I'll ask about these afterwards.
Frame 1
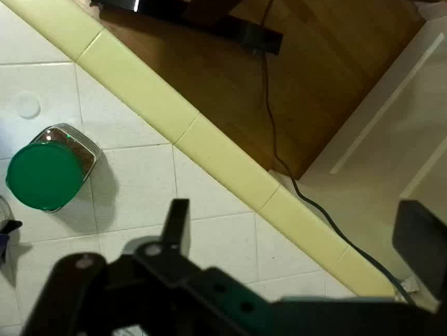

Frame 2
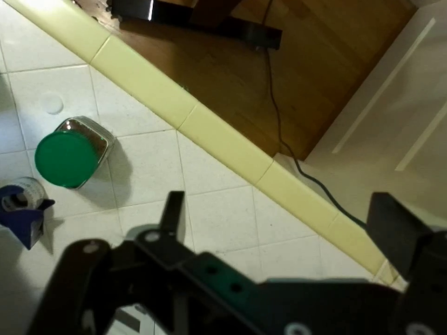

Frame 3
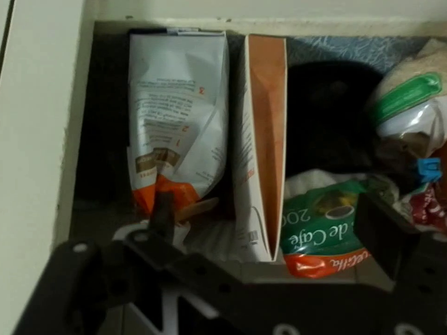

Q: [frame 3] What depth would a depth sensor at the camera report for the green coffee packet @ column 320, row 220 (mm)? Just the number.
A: 249
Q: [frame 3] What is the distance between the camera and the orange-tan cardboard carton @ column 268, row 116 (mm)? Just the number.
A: 235
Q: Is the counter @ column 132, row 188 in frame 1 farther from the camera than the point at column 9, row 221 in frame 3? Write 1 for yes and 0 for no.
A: 1
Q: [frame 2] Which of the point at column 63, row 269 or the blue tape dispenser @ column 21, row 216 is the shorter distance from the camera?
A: point at column 63, row 269
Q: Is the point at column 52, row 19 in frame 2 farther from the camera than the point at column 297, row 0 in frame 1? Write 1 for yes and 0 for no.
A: 0
